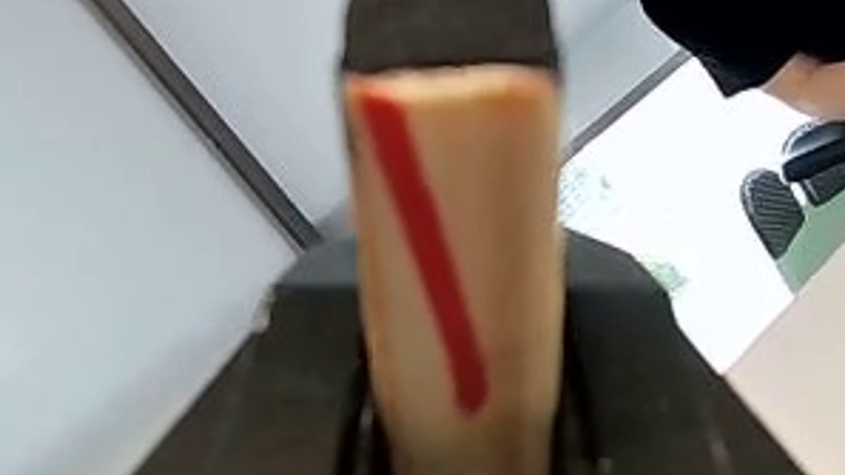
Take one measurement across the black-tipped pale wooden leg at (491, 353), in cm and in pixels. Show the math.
Real size ≈ 1.4 cm
Endpoints: (367, 356), (560, 352)
Apparent size = sqrt((560 - 367)^2 + (356 - 352)^2) = 193 px
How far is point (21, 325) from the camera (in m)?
1.301
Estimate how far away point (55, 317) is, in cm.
131.5
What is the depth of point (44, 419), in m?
1.301
